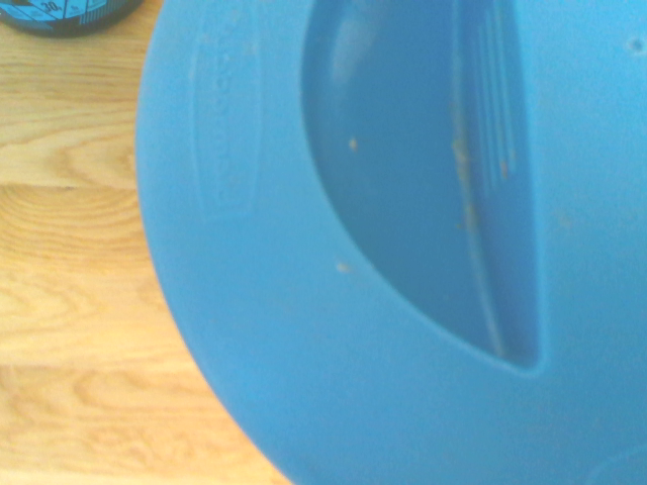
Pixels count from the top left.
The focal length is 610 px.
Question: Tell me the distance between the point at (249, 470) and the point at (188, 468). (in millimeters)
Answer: 29 mm.

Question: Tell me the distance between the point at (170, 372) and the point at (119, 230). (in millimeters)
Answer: 82 mm.

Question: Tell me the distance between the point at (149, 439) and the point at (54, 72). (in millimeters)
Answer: 218 mm.

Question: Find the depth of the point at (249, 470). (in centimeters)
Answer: 29.5 cm.

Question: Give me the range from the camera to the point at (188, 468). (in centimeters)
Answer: 29.6 cm.

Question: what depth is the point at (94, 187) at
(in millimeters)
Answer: 340 mm.

